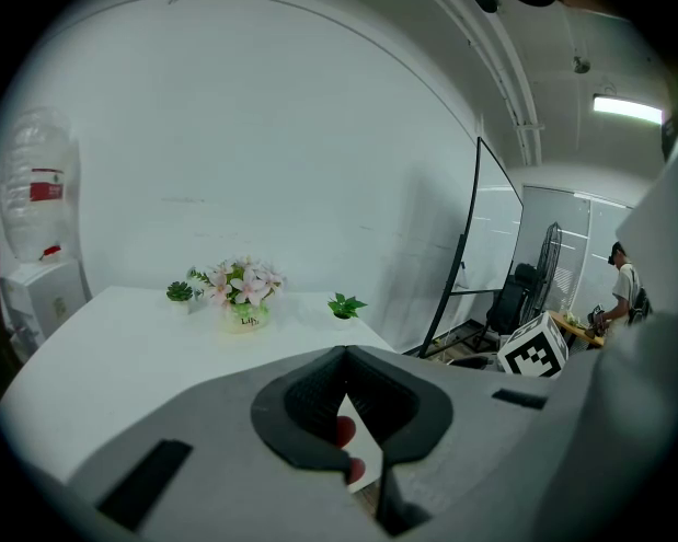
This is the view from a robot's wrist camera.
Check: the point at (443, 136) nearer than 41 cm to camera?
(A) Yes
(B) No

B

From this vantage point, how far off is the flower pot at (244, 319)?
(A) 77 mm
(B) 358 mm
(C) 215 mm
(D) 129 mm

B

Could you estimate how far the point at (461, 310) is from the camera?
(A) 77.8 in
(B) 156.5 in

A

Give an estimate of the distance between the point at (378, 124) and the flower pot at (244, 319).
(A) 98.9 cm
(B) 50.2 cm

A

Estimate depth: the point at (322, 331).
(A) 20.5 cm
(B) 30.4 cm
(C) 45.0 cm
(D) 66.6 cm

C

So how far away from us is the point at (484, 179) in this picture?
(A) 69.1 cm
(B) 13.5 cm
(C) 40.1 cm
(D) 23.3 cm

A

